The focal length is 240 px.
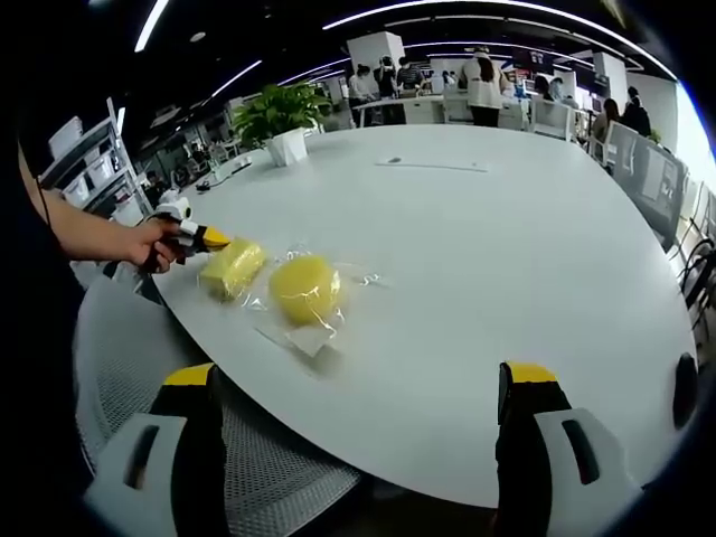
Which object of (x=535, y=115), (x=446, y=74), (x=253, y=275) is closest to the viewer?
(x=253, y=275)

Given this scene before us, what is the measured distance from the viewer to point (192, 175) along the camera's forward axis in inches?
186.53

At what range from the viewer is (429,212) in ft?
1.20

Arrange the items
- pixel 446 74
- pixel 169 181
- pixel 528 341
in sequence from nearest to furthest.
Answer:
pixel 528 341, pixel 446 74, pixel 169 181

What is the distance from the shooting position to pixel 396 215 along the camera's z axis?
37.9 cm

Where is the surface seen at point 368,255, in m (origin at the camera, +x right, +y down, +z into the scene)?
(0.012, -0.011, 0.317)

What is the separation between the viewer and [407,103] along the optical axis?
252.0cm

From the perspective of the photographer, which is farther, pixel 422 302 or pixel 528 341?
pixel 422 302

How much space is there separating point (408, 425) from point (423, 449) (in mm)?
24

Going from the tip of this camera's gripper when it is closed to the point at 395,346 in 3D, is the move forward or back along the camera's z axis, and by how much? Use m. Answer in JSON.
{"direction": "forward", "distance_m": 0.083}

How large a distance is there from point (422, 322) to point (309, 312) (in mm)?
115

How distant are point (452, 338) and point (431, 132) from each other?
0.86m

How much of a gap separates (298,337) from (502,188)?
43.7 centimetres

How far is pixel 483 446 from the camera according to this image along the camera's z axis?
120 millimetres

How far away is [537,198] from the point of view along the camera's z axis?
13.31 inches

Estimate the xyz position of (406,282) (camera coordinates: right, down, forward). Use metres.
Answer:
(0.054, 0.022, 0.267)

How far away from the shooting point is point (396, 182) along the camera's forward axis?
0.48 m

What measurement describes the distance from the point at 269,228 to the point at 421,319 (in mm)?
350

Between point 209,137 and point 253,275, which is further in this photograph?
point 209,137

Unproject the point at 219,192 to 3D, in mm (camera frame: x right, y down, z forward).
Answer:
(-579, -292, 822)

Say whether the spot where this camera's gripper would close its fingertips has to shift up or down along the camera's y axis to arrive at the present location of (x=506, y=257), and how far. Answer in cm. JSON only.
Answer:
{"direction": "up", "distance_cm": 6.2}

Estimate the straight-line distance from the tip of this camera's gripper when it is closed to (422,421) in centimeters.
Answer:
8.4

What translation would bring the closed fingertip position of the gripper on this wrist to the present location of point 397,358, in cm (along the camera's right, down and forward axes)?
(2.3, 3.1, 7.3)

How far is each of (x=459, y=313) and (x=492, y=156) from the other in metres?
0.53

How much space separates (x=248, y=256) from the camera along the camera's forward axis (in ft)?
1.09

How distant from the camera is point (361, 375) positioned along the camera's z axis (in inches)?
7.70
